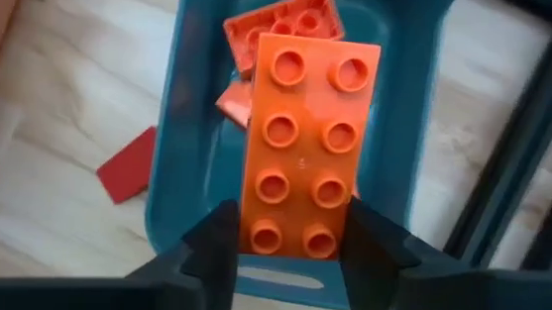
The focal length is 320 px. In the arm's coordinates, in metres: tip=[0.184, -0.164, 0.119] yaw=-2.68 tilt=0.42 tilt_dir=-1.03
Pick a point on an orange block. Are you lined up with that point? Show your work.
Orange block: pixel (307, 136)
Spot straight below the gripper: (277, 213)
Error right in the image ≈ 0.007 m
Error up in the image ≈ 0.023 m
Image right, in the arm's axes = (cos(yaw), sin(yaw)) = (cos(-2.68), sin(-2.68)) = (-0.895, -0.445)
Image up, in the arm's axes = (-sin(yaw), cos(yaw)) = (0.445, -0.895)
Move = error right · image right + error up · image up = 0.007 · (-0.895, -0.445) + 0.023 · (0.445, -0.895) = (0.004, -0.024) m
Target = tip + move = (0.184, -0.164) + (0.004, -0.024) = (0.188, -0.188) m
Distance to move = √(0.004² + (-0.024)²) = 0.024 m
Lined up (within 0.02 m)? 0.024 ≥ 0.02, so no
